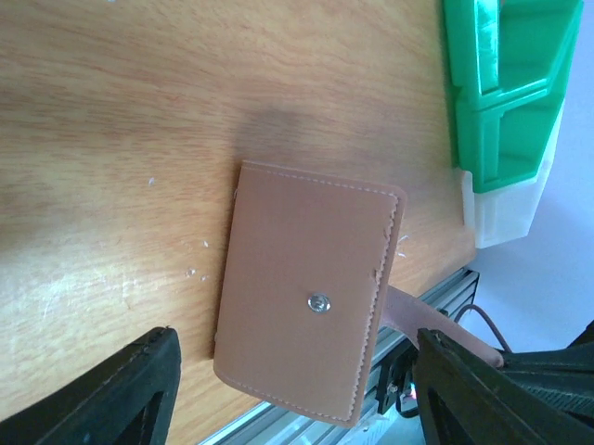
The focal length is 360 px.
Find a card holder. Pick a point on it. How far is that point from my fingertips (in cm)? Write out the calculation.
Where the fingertips would meet: at (296, 348), depth ~ 9.5 cm
Card holder: at (312, 245), depth ~ 15.3 cm
Forward = object depth - fingertip depth = 15.3 - 9.5 = 5.8 cm
Right of the fingertips ~ 0.7 cm
Down from the fingertips ~ -2.3 cm
Total distance = sqrt(forward**2 + right**2 + down**2) = sqrt(5.8**2 + 0.7**2 + (-2.3)**2) = 6.3 cm
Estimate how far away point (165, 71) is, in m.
0.132
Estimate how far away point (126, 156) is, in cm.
12.9
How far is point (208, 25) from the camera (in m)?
0.141
